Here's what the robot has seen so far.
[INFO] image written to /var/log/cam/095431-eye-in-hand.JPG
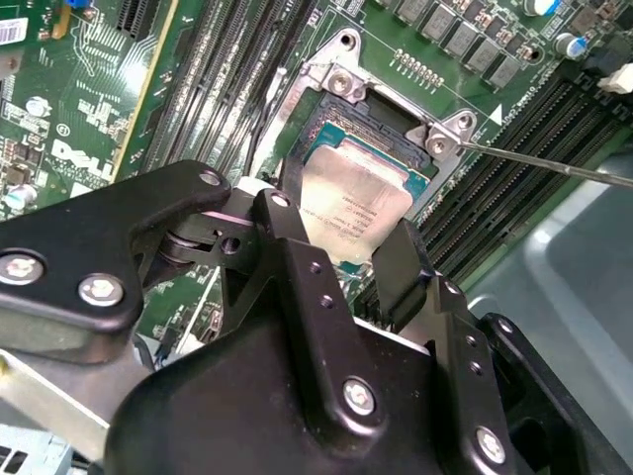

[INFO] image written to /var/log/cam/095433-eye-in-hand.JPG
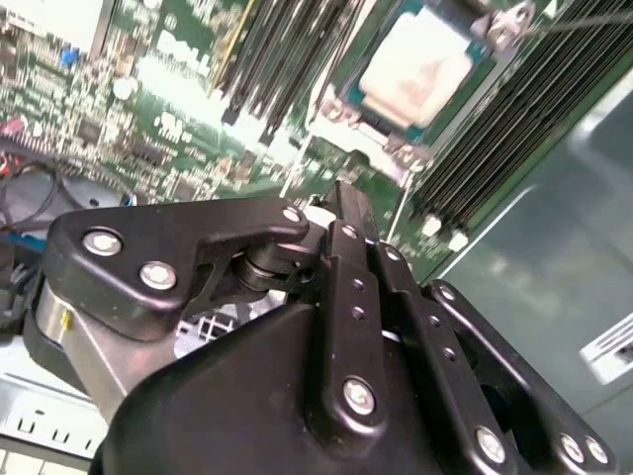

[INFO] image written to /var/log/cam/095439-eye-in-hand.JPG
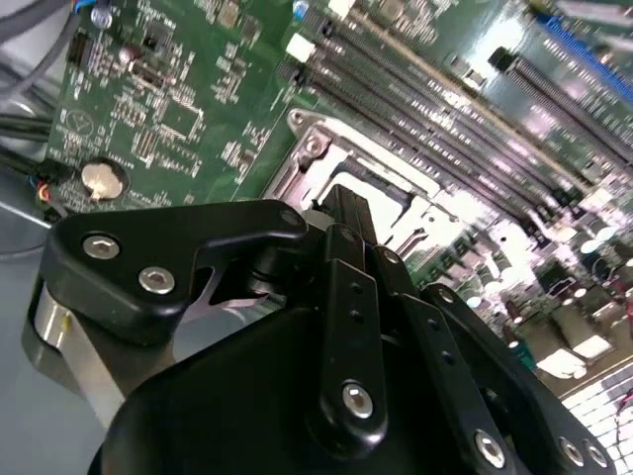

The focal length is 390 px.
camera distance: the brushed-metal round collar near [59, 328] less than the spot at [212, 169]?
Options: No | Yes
Yes
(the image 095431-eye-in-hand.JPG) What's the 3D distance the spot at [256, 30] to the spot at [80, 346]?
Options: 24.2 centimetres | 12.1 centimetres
12.1 centimetres
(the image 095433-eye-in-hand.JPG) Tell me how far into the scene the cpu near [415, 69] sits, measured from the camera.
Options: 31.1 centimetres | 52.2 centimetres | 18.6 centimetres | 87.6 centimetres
18.6 centimetres
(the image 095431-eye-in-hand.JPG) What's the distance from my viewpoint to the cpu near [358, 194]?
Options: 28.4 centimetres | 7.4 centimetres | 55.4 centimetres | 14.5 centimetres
14.5 centimetres
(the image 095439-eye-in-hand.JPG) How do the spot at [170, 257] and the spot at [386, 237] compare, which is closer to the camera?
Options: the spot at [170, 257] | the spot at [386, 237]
the spot at [170, 257]
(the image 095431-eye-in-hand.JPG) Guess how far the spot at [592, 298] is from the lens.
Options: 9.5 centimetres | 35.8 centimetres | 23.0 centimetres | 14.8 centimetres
14.8 centimetres
